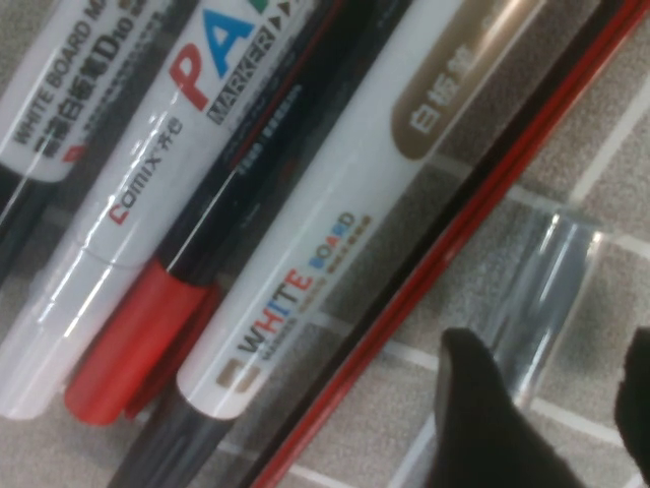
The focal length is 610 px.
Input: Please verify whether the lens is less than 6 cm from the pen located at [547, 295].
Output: No
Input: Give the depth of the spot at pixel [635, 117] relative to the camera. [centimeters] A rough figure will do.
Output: 11 cm
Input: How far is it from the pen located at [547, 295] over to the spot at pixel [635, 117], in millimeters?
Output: 36 mm
